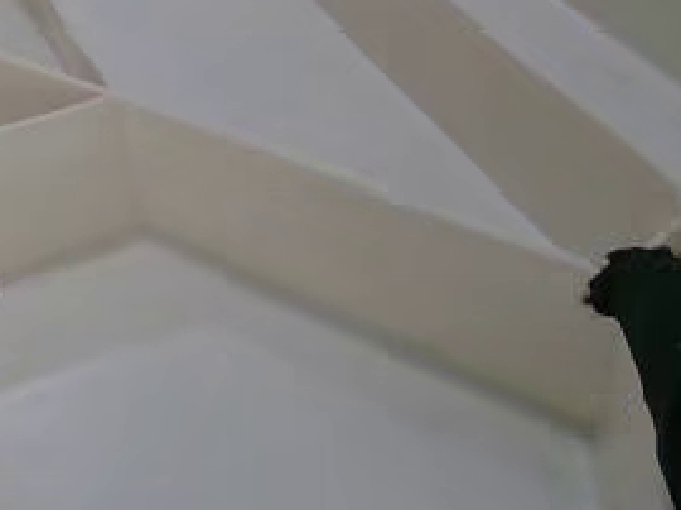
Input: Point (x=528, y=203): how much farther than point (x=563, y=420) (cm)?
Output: Roughly 3.7cm.
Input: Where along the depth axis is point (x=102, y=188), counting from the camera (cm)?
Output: Roughly 19.7cm.
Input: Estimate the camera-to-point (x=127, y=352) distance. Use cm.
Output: Roughly 18.7cm.
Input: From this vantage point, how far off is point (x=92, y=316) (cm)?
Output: Roughly 19.3cm.
